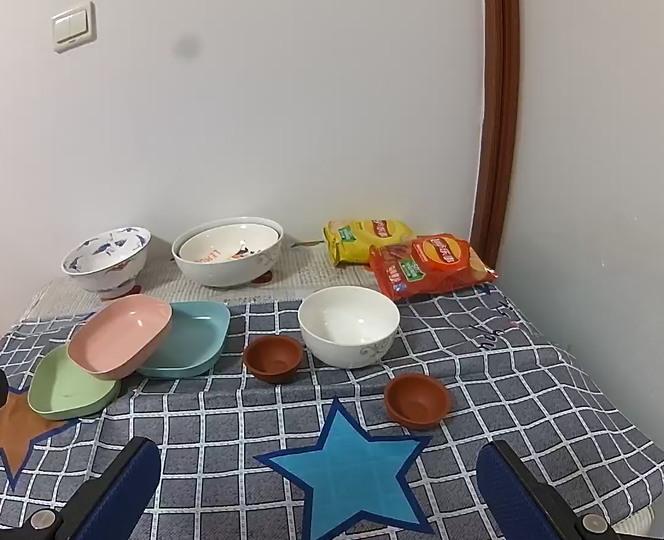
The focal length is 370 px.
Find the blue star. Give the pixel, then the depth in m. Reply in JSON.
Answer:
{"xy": [351, 482], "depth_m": 0.303}

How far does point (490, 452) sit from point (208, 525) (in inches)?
11.14

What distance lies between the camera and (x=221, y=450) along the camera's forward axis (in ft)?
1.099

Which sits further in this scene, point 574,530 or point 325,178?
point 325,178

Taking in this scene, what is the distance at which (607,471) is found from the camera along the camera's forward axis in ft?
0.904

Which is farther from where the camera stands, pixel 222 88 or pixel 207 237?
pixel 207 237

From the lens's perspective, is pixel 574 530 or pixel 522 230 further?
pixel 522 230

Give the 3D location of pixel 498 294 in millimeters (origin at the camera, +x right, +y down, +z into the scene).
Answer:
(280, 33, 585)

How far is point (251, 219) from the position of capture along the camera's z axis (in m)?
0.712

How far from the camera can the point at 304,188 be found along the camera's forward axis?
0.730 meters

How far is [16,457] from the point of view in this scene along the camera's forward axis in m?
0.286

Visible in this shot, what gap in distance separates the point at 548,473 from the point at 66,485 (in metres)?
0.510

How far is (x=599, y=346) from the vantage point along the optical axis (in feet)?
1.630

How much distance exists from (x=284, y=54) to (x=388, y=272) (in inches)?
17.46

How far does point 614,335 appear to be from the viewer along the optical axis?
464 millimetres

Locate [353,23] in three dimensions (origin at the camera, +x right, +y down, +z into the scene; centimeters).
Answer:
(4.4, -47.3, 59.6)

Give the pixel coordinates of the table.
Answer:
[638, 455]

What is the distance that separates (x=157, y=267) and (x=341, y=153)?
425 millimetres

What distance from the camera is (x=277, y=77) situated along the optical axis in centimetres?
62.4
